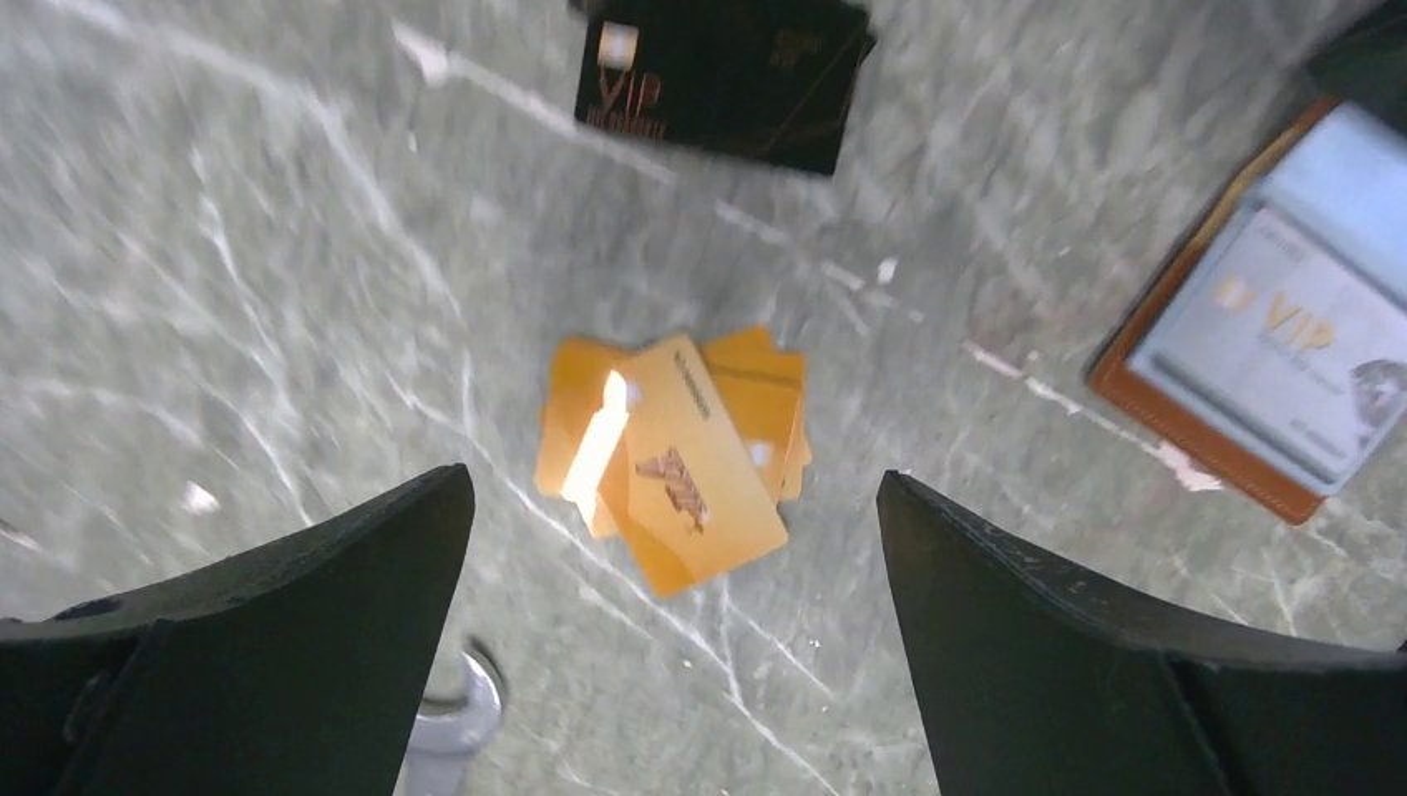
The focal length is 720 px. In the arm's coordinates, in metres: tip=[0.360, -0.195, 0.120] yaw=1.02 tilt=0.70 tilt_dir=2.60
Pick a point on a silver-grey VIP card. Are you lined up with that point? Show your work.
Silver-grey VIP card: at (1276, 340)
Spot straight below the gripper: (687, 399)
Error right in the picture ~ 0.196 m
Error up in the picture ~ 0.024 m
Picture right, in the arm's axes = (cos(yaw), sin(yaw)) = (cos(1.02), sin(1.02)) = (0.523, 0.852)
Picture up, in the arm's axes = (-sin(yaw), cos(yaw)) = (-0.852, 0.523)
Move = error right * picture right + error up * picture up = 0.196 * (0.523, 0.852) + 0.024 * (-0.852, 0.523) = (0.082, 0.180) m
Goal = tip + move = (0.360, -0.195) + (0.082, 0.180) = (0.442, -0.015) m
Distance to move = sqrt(0.082**2 + 0.180**2) = 0.198 m
Lined up (within 0.02 m)? 0.198 >= 0.02, so no
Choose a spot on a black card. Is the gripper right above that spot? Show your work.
Black card: at (720, 75)
Spot straight below the gripper: (687, 399)
Error right in the picture ~ 0.009 m
Error up in the picture ~ 0.104 m
Picture right, in the arm's axes = (cos(yaw), sin(yaw)) = (cos(1.02), sin(1.02)) = (0.523, 0.852)
Picture up, in the arm's axes = (-sin(yaw), cos(yaw)) = (-0.852, 0.523)
Move = error right * picture right + error up * picture up = 0.009 * (0.523, 0.852) + 0.104 * (-0.852, 0.523) = (-0.084, 0.062) m
Goal = tip + move = (0.360, -0.195) + (-0.084, 0.062) = (0.276, -0.133) m
Distance to move = sqrt((-0.084)**2 + 0.062**2) = 0.104 m
Lined up (within 0.02 m)? 0.104 >= 0.02, so no
